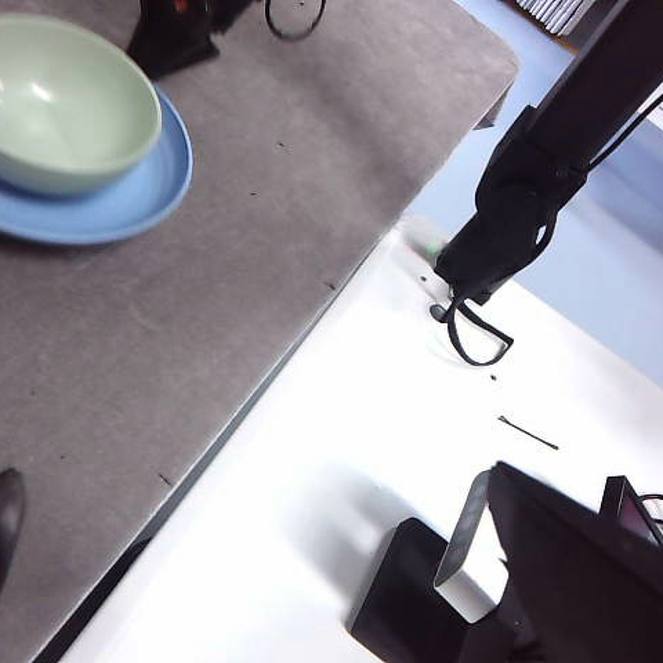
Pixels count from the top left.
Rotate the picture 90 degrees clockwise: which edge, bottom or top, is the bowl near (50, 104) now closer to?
top
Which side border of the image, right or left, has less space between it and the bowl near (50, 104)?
left
